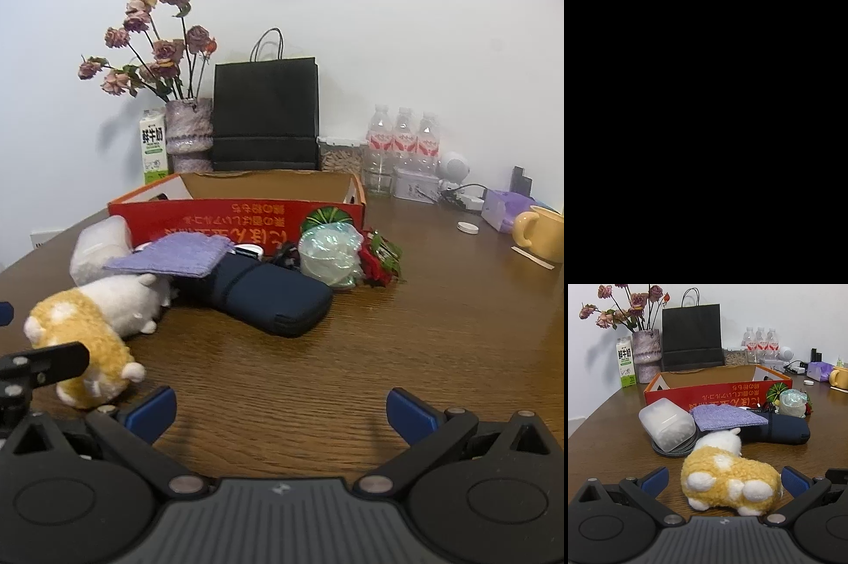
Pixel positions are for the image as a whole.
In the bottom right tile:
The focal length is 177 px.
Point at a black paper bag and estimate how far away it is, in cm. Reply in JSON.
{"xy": [691, 337], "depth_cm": 68.8}
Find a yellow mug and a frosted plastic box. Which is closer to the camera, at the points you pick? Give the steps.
Yellow mug: at (841, 379), depth ≈ 58.6 cm
Frosted plastic box: at (666, 423), depth ≈ 24.9 cm
Comparison: 24.9 < 58.6
Closer to the camera: frosted plastic box
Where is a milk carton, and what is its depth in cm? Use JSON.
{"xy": [625, 365], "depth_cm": 68.9}
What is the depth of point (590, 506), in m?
0.054
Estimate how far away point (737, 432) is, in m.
0.238
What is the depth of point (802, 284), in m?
0.717
